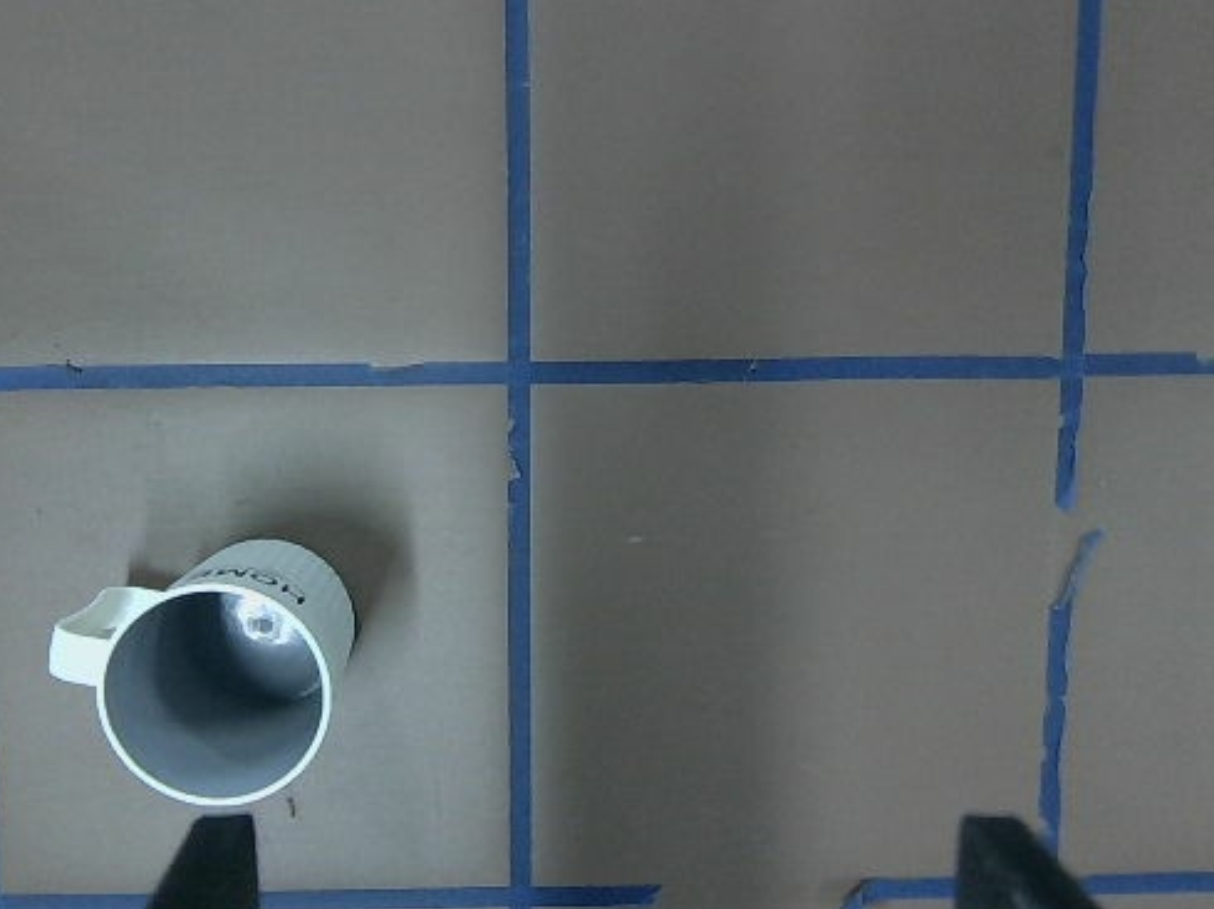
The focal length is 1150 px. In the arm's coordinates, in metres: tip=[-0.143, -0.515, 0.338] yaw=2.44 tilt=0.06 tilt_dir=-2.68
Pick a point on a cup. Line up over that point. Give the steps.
Cup: at (221, 689)
Where the gripper would land: (527, 516)
Gap right in the picture ≈ -0.135 m
Gap up in the picture ≈ -0.072 m
Picture right, in the arm's axes = (cos(yaw), sin(yaw)) = (cos(2.44), sin(2.44)) = (-0.764, 0.645)
Picture up, in the arm's axes = (-sin(yaw), cos(yaw)) = (-0.645, -0.764)
Move = gap right * picture right + gap up * picture up = -0.135 * (-0.764, 0.645) + (-0.072) * (-0.645, -0.764) = (0.150, -0.032) m
Goal = tip + move = (-0.143, -0.515) + (0.150, -0.032) = (0.007, -0.547) m
Length of the move = sqrt(0.150^2 + (-0.032)^2) = 0.153 m
Lined up before moving (within 0.02 m)? 0.153 >= 0.02, so no
